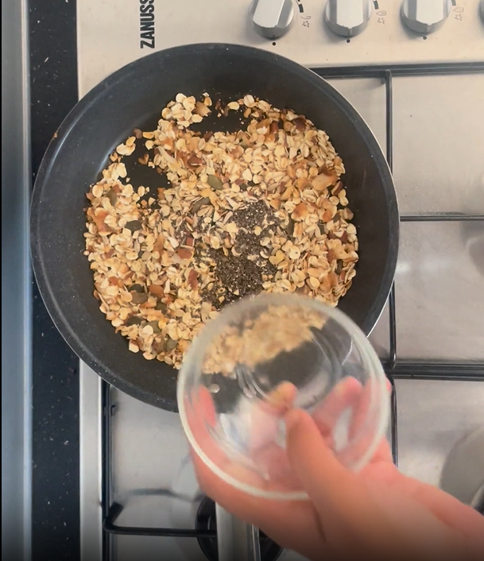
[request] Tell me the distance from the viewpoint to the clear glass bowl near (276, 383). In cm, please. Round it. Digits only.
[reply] 47
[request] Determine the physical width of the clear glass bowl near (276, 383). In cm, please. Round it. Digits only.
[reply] 12
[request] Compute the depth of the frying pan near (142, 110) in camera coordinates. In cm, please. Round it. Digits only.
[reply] 52
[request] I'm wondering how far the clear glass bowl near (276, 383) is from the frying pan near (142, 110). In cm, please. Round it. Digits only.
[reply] 21
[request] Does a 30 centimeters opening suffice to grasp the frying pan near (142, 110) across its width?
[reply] Yes
